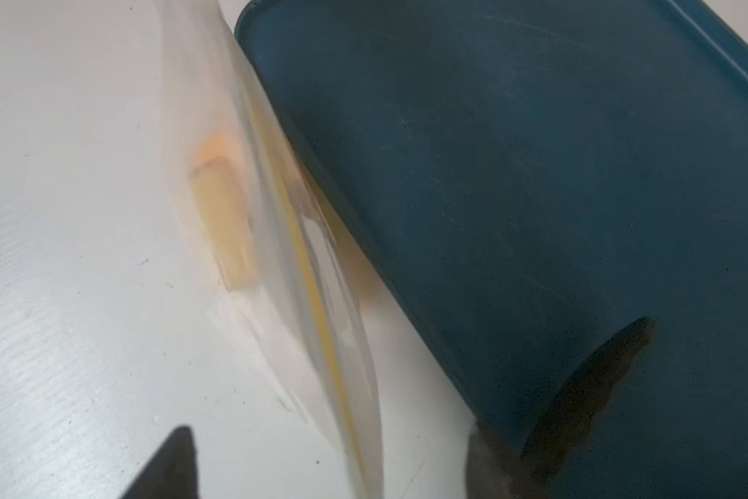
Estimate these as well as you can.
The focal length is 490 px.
from the fingertips, is the dark blue tray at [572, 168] under 100 mm away
=> No
